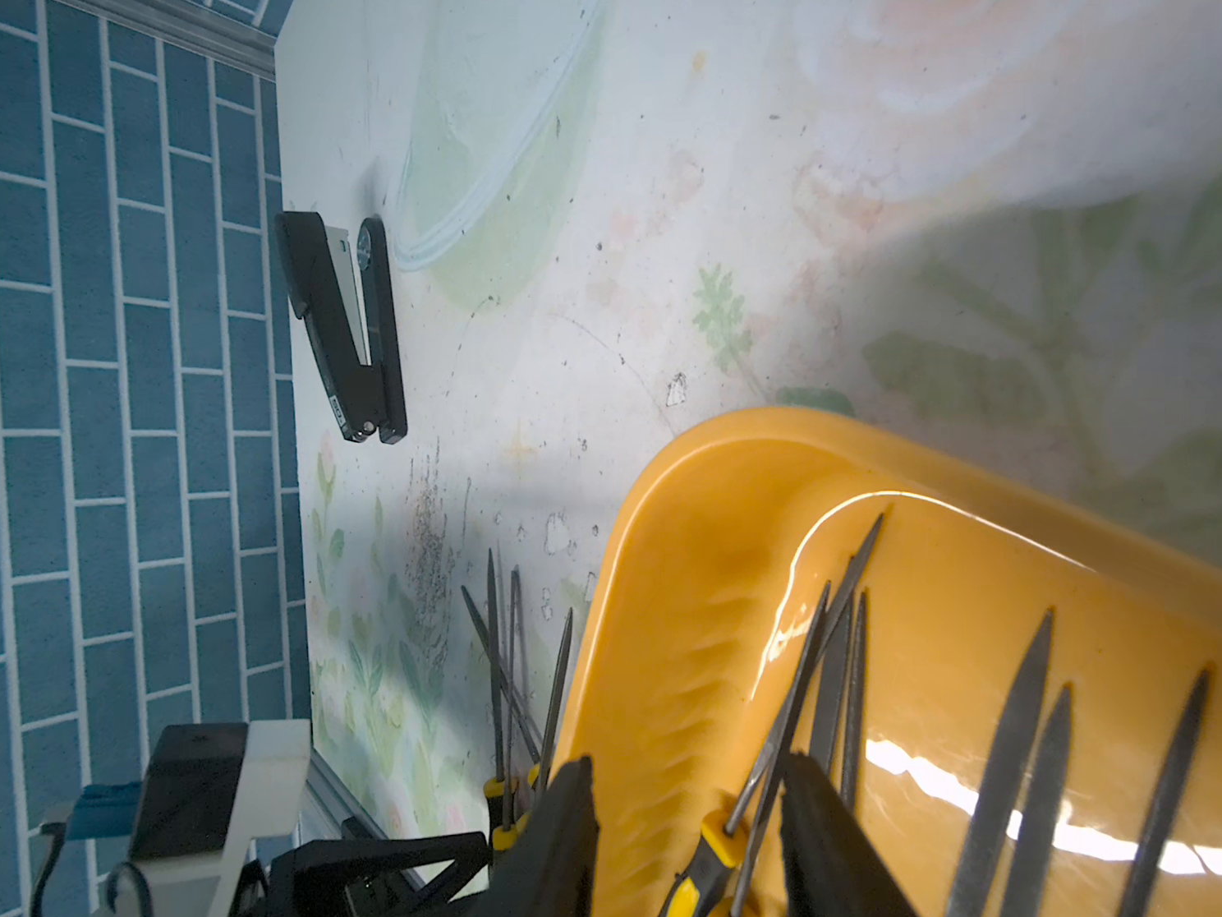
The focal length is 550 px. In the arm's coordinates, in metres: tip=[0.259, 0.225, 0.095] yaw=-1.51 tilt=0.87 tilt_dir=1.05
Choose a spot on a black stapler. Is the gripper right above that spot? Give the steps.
Black stapler: pixel (312, 246)
Where the gripper would land: (882, 654)
Offset right in the picture ≈ -0.368 m
Offset up in the picture ≈ 0.176 m
Picture right, in the arm's axes = (cos(yaw), sin(yaw)) = (cos(-1.51), sin(-1.51)) = (0.061, -0.998)
Picture up, in the arm's axes = (-sin(yaw), cos(yaw)) = (0.998, 0.061)
Move = offset right × picture right + offset up × picture up = -0.368 × (0.061, -0.998) + 0.176 × (0.998, 0.061) = (0.153, 0.378) m
Target = tip + move = (0.259, 0.225) + (0.153, 0.378) = (0.412, 0.603) m
Distance to move = √(0.153² + 0.378²) = 0.408 m
Lined up (within 0.02 m)? 0.408 ≥ 0.02, so no
